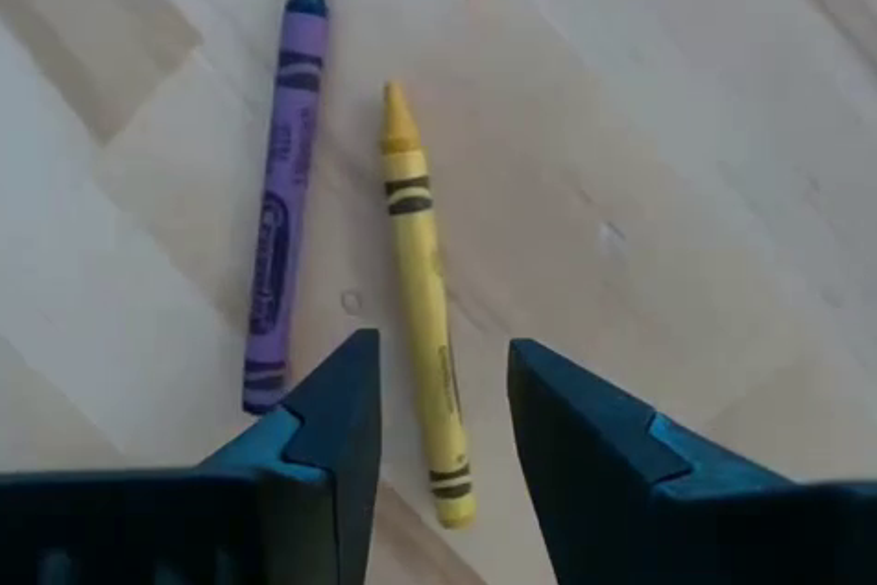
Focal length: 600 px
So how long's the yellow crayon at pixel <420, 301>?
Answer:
Approximately 3.7 inches
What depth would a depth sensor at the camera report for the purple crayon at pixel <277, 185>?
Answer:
Approximately 4.6 inches
